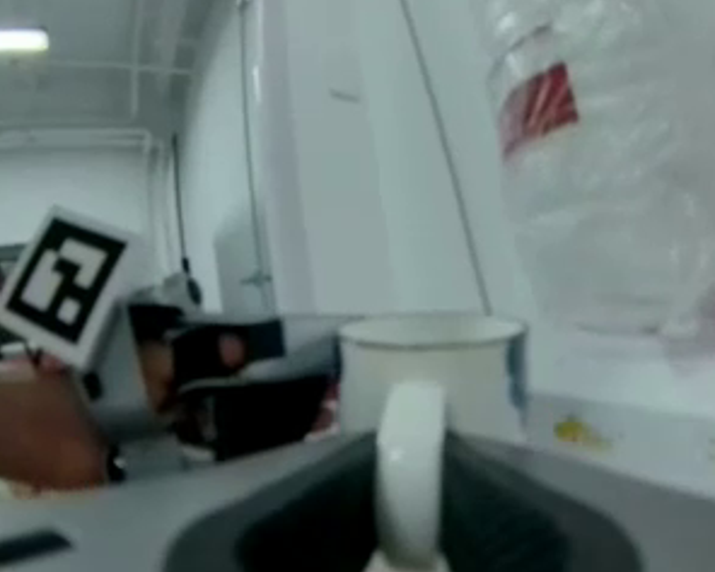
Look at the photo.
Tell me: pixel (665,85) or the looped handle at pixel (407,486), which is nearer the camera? The looped handle at pixel (407,486)
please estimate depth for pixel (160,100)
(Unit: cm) Around 340.8 cm
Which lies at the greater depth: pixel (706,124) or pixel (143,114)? Pixel (143,114)
